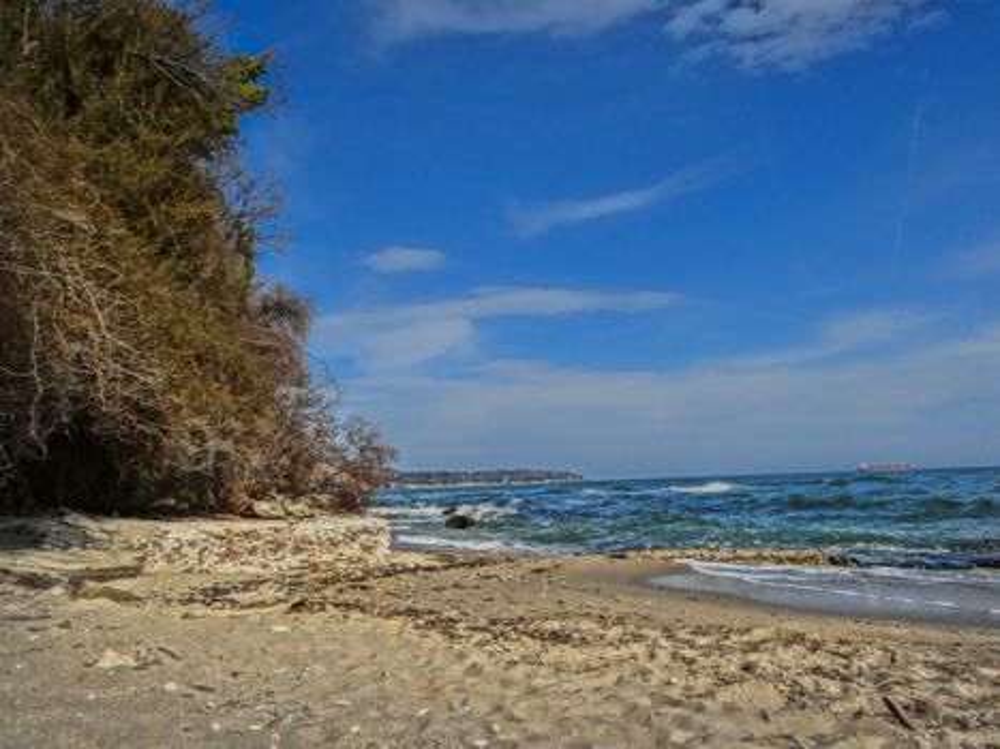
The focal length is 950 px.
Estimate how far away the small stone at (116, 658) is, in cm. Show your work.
Edges: (94, 662), (138, 662)
Actual size ≈ 26.2 cm
Size in pixels = 138 - 94 = 44 px
Depth = focal length * actual size / size in pixels = 950 * 26.2 / 44 = 565.7 cm
